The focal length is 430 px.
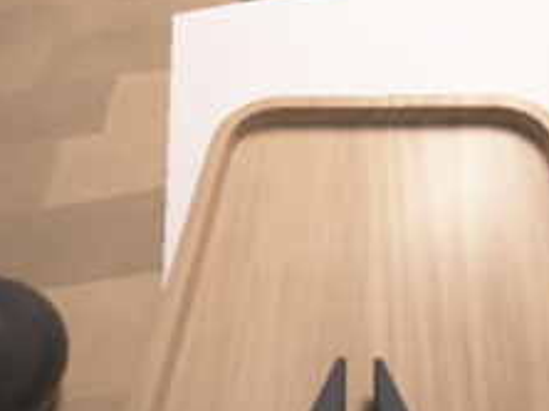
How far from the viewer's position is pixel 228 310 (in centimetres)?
17.2

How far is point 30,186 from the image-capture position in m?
0.237

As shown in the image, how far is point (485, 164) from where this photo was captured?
18.1 centimetres

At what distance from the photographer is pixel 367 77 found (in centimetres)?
23.2

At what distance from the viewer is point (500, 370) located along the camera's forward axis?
13.6 cm

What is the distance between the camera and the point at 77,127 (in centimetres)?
25.6

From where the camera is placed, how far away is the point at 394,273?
0.537 ft

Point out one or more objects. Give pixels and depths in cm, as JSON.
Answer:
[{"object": "tray", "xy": [463, 333], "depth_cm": 14.5}]
